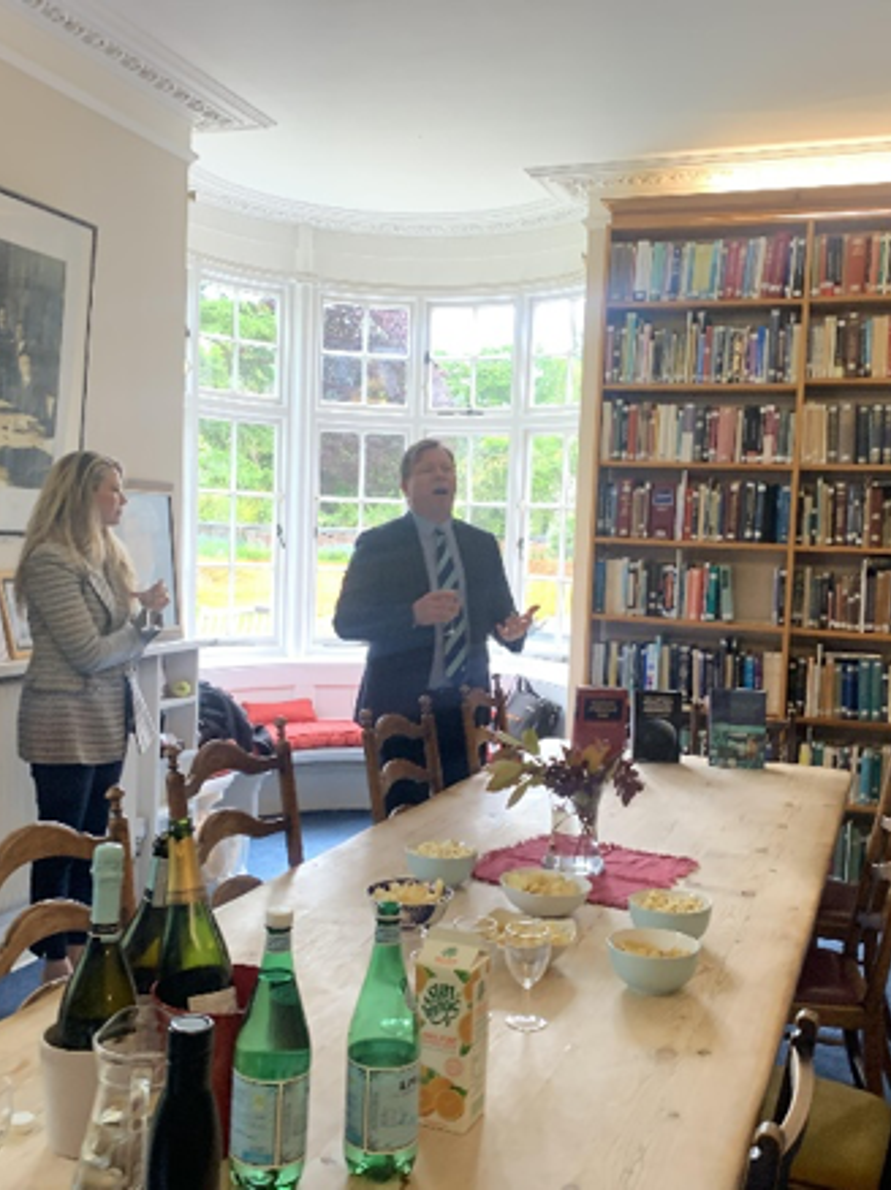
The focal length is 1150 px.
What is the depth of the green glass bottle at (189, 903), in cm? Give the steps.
Edge pixels: (184, 812), (167, 1008)
Actual span ≈ 20.1 cm
Apparent span = √((184 − 167)² + (1008 − 812)²) = 197 px
Distance from the camera = focal length × actual span / apparent span = 1150 × 20.1 / 197 = 117.3 cm
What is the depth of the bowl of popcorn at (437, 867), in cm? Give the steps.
Edge pixels: (406, 862), (476, 862)
Actual span ≈ 12.0 cm
Apparent span = 476 − 406 = 70 px
Distance from the camera = focal length × actual span / apparent span = 1150 × 12.0 / 70 = 197.1 cm
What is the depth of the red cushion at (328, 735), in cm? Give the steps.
Edge pixels: (286, 736), (361, 733)
Actual span ≈ 36.0 cm
Apparent span = √((361 − 286)² + (736 − 733)²) = 75 px
Distance from the camera = focal length × actual span / apparent span = 1150 × 36.0 / 75 = 552.0 cm
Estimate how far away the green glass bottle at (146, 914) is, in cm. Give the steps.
Edge pixels: (164, 831), (138, 994)
Actual span ≈ 17.0 cm
Apparent span = √((164 − 138)² + (994 − 831)²) = 165 px
Distance from the camera = focal length × actual span / apparent span = 1150 × 17.0 / 165 = 118.5 cm
